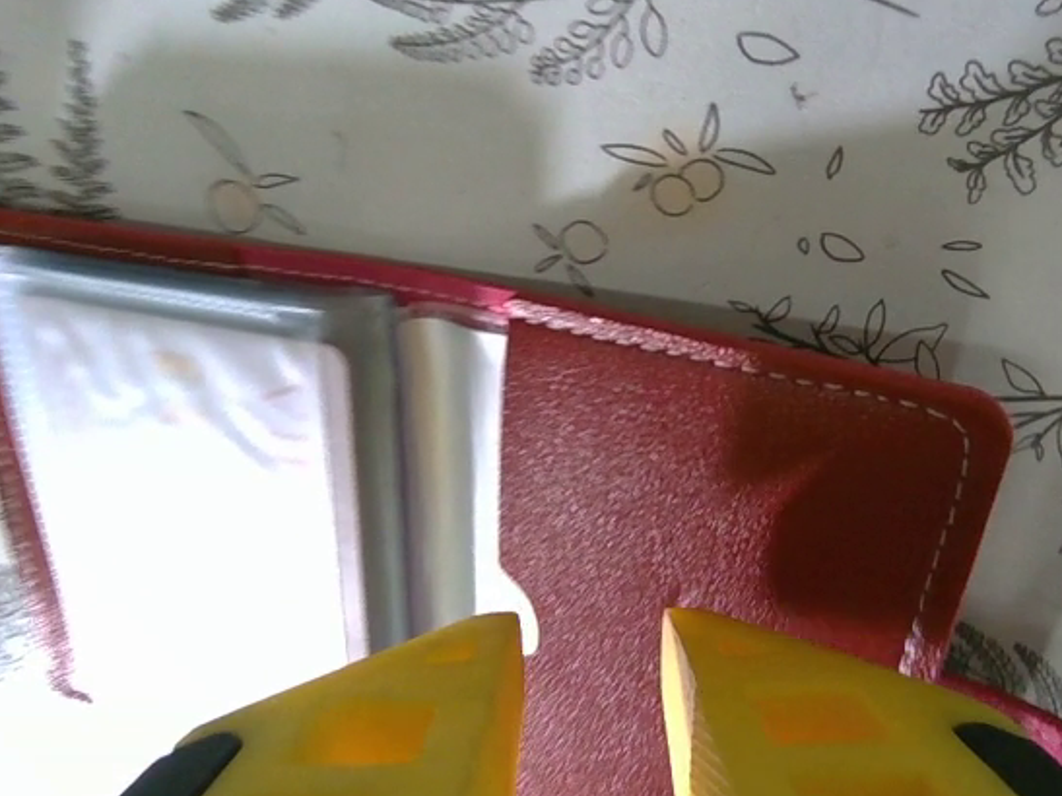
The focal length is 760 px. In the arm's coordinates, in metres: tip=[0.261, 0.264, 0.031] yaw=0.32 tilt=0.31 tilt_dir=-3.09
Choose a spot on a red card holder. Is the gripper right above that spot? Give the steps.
Red card holder: pixel (787, 490)
Where the gripper would land: (619, 585)
Error right in the image ≈ 0.021 m
Error up in the image ≈ 0.018 m
Image right, in the arm's axes = (cos(yaw), sin(yaw)) = (cos(0.32), sin(0.32)) = (0.949, 0.315)
Image up, in the arm's axes = (-sin(yaw), cos(yaw)) = (-0.315, 0.949)
Move = error right × image right + error up × image up = 0.021 × (0.949, 0.315) + 0.018 × (-0.315, 0.949) = (0.014, 0.024) m
New position = tip + move = (0.261, 0.264) + (0.014, 0.024) = (0.275, 0.288) m
Distance to move = √(0.014² + 0.024²) = 0.028 m
Lined up (within 0.02 m)? 0.028 ≥ 0.02, so no
